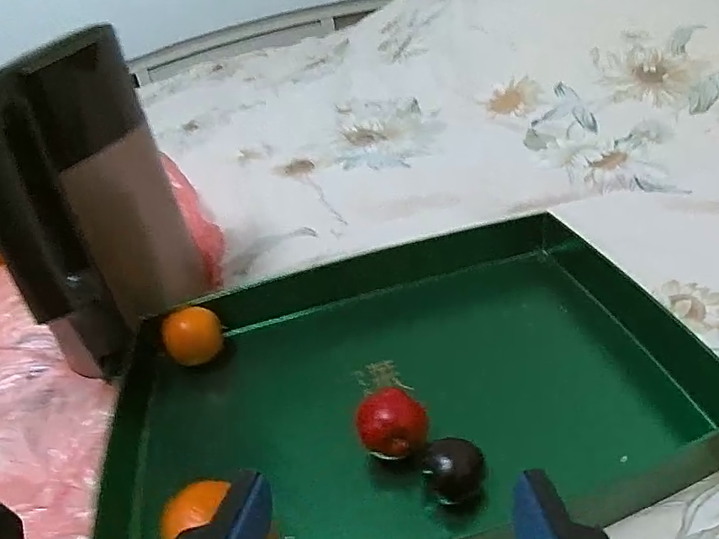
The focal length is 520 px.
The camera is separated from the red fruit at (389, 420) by 22.3cm.
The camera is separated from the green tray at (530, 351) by 28.7cm.
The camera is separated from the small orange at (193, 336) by 30.2cm.
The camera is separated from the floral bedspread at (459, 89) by 64.8cm.
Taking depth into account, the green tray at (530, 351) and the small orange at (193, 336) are 20.1cm apart.
